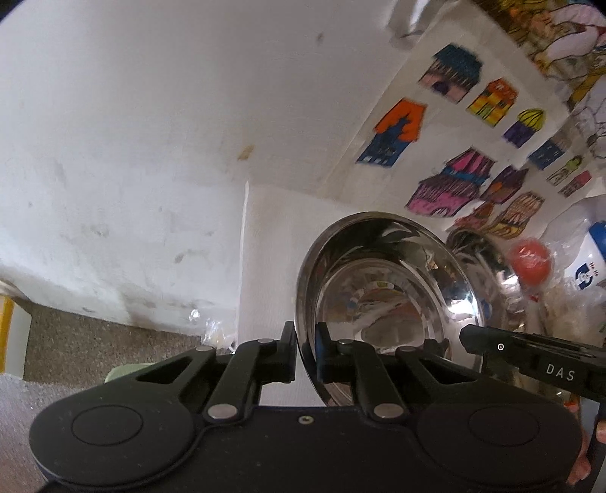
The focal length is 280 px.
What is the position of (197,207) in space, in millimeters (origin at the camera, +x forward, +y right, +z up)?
(297, -121, 59)

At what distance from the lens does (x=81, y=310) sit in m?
0.588

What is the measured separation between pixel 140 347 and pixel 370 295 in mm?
724

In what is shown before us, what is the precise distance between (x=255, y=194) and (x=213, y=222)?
0.094 m

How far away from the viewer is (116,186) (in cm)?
25.5

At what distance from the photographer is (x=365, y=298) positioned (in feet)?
0.635

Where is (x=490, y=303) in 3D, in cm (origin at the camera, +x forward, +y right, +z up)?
(28.9, 22.4, -5.2)

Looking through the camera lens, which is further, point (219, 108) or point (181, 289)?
point (181, 289)

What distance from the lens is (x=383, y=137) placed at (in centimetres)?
22.7

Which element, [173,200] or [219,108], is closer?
[219,108]

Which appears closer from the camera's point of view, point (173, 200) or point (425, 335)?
point (425, 335)

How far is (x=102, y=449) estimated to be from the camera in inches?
1.44

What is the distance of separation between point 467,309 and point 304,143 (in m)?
0.195

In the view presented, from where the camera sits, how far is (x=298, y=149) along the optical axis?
0.239m

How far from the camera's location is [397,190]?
0.930 ft

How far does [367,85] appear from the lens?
184 millimetres

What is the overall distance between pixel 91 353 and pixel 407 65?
906 mm

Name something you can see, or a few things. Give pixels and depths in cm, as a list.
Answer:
- white wall [133,152]: 22.2 cm
- shiny steel plate [382,299]: 19.7 cm
